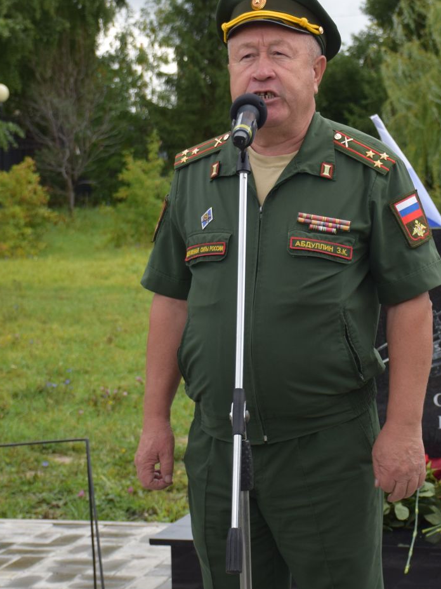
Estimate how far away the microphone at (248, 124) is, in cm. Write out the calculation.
Edges: (244, 93), (247, 147)
Actual size across the view ~ 11.3 cm
Size in pixels = sqrt((247 - 244)**2 + (147 - 93)**2) = 54 px
Focal length ~ 1100 px
Distance from the camera = focal length * actual size / size in pixels = 1100 * 11.3 / 54 = 230.2 cm
